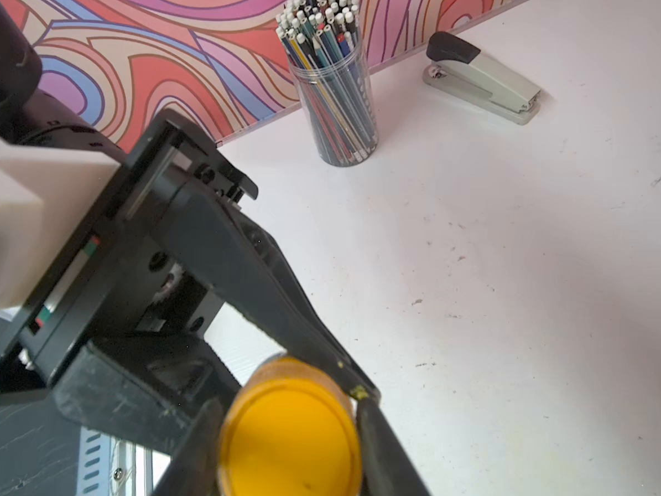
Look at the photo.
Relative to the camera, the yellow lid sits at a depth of 8.3 cm.
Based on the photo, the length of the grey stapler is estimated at 14.4 cm.
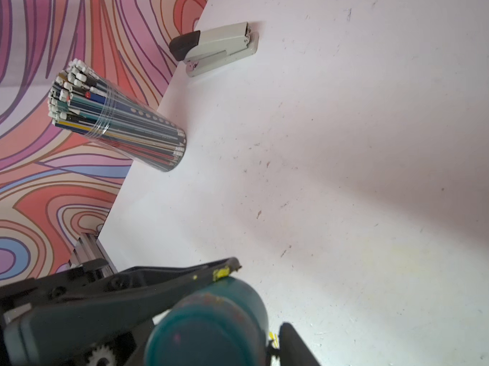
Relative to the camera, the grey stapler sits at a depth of 39.0 cm.
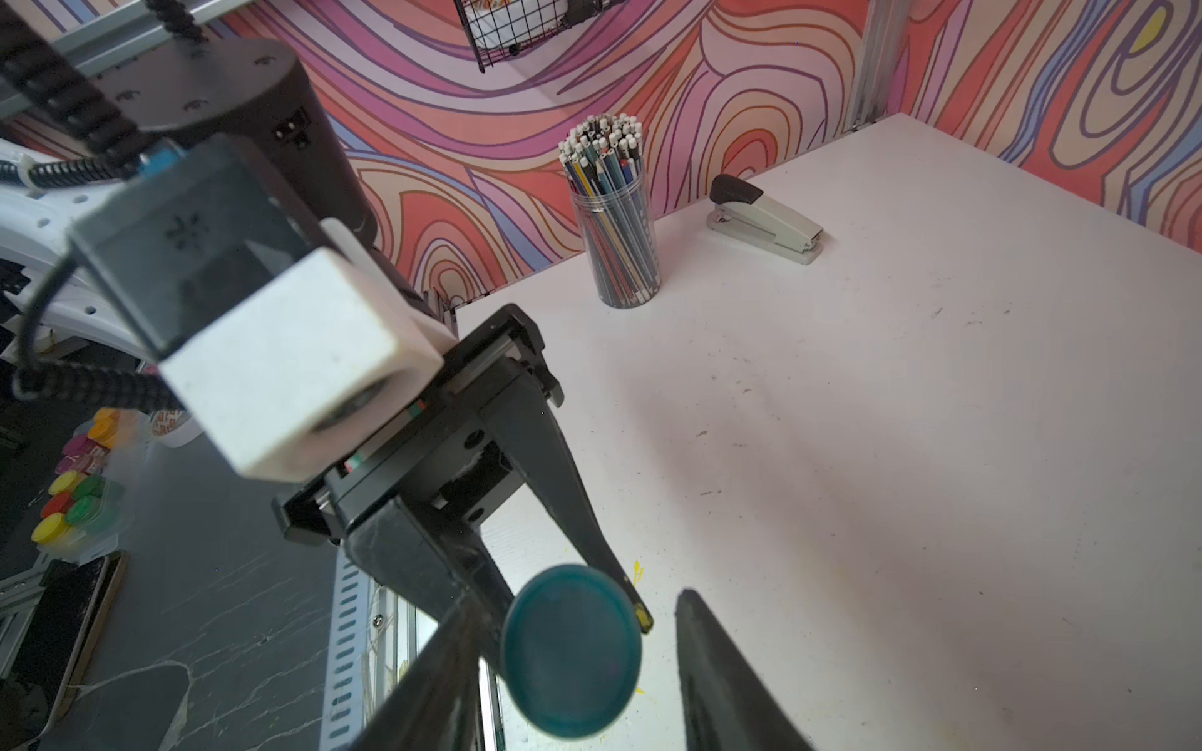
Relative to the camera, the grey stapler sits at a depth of 51.7 cm.
